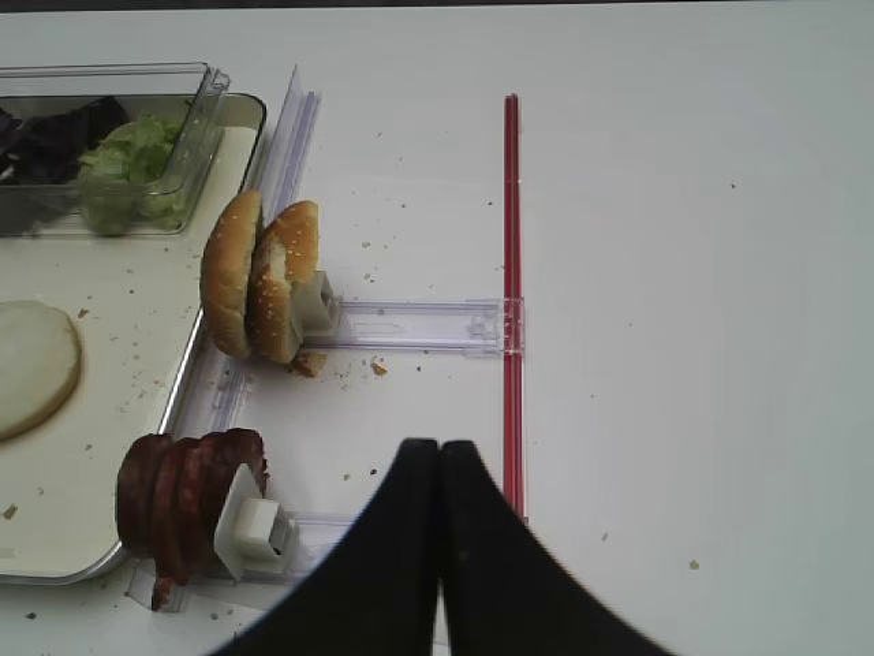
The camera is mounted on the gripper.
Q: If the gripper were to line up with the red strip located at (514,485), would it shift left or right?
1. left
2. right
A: 2
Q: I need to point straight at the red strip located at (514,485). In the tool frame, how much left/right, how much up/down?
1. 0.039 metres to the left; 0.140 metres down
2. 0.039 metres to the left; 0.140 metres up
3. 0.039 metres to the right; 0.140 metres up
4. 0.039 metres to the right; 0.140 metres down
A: 4
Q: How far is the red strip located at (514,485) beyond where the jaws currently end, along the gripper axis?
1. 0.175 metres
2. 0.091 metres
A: 1
